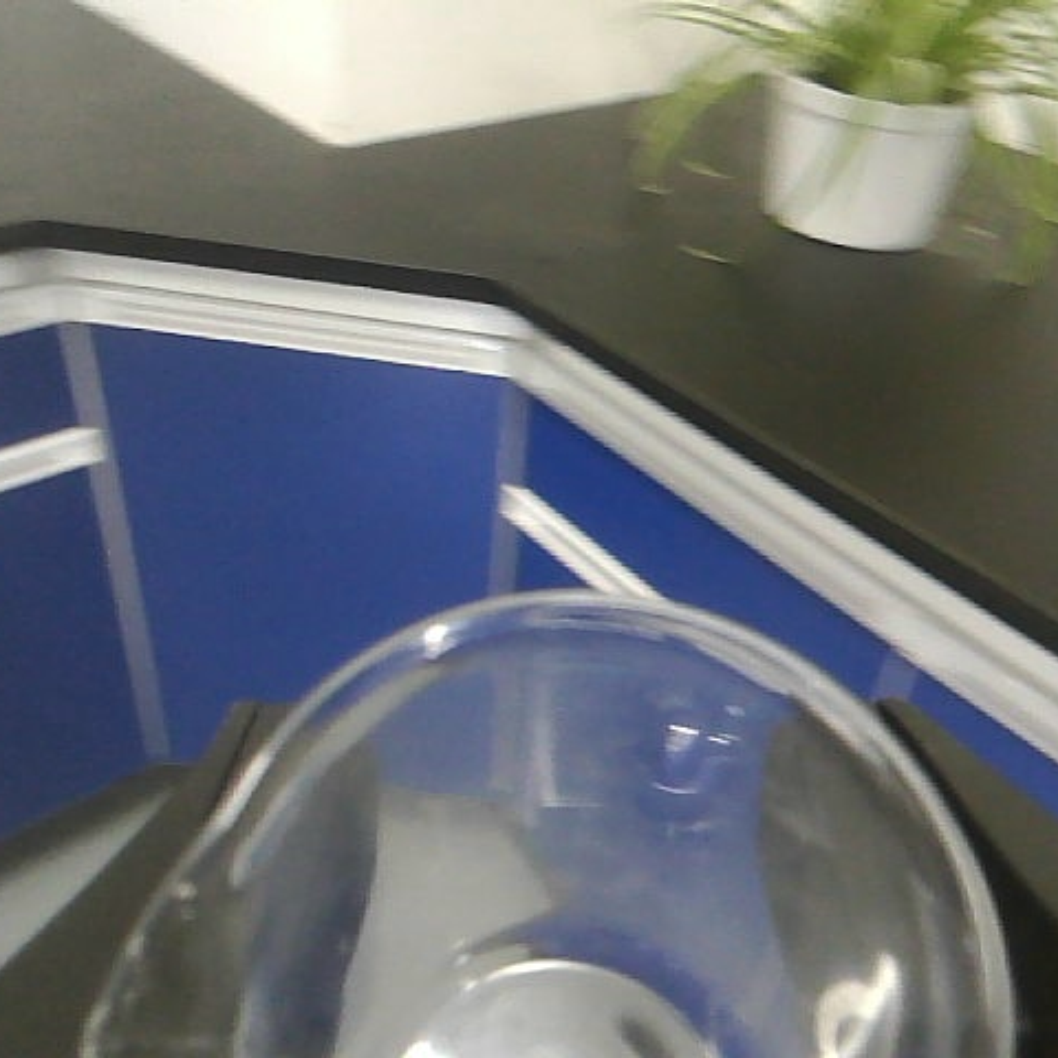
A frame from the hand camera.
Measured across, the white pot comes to 16 centimetres.
